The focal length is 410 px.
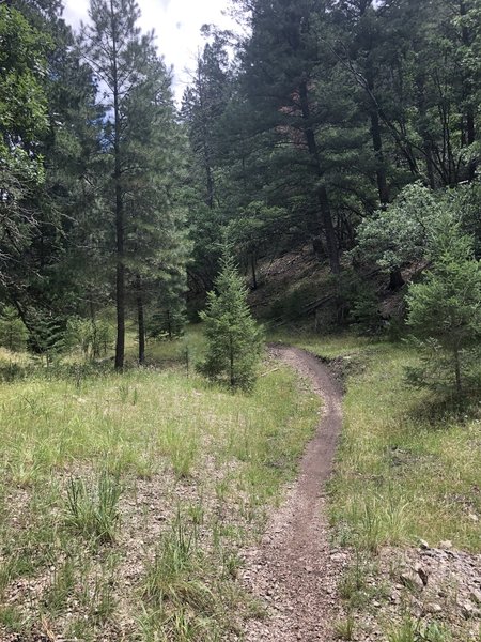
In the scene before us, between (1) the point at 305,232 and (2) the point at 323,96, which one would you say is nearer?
(2) the point at 323,96

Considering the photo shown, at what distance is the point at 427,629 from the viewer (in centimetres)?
334

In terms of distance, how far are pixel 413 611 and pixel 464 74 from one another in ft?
79.4

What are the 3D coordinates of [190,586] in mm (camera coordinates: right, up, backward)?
(-452, -2416, -3691)

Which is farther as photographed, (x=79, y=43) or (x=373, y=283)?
(x=373, y=283)

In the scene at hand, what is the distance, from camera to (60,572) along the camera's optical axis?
359 cm

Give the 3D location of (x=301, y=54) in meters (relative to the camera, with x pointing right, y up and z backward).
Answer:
(3.40, 14.77, -22.48)

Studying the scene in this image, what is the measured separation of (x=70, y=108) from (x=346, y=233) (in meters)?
23.1

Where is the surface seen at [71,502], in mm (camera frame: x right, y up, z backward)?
(-1824, -1951, -4371)

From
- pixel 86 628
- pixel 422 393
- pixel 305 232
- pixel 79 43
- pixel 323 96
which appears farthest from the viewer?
pixel 305 232

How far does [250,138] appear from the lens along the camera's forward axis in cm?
2419

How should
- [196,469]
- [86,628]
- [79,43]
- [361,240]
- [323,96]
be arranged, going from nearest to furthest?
[86,628], [196,469], [79,43], [361,240], [323,96]

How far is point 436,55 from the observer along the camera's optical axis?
21359 mm

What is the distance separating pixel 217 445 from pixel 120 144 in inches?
456

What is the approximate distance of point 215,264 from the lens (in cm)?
3950

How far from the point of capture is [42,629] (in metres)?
3.08

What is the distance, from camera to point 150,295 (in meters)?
20.7

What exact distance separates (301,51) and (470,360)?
20471 millimetres

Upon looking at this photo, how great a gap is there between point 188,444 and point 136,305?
1436cm

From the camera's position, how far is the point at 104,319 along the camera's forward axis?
102ft

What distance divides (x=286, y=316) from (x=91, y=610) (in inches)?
970

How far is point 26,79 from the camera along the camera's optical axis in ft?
31.2

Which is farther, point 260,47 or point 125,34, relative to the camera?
point 260,47
